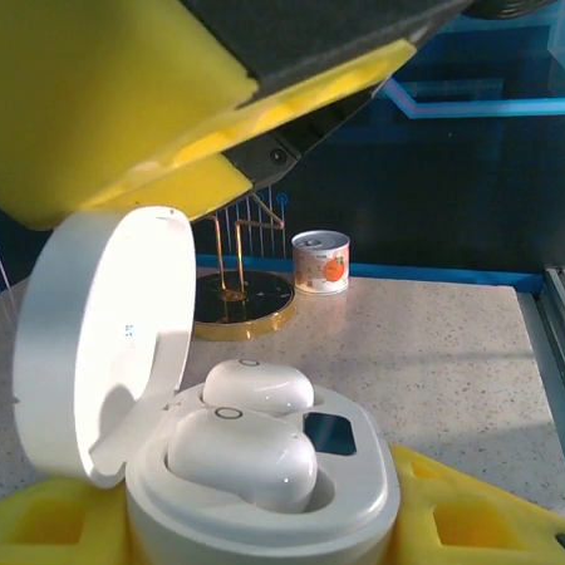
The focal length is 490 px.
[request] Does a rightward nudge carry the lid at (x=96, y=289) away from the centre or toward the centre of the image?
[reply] toward the centre
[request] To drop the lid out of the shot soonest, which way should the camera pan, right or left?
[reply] right
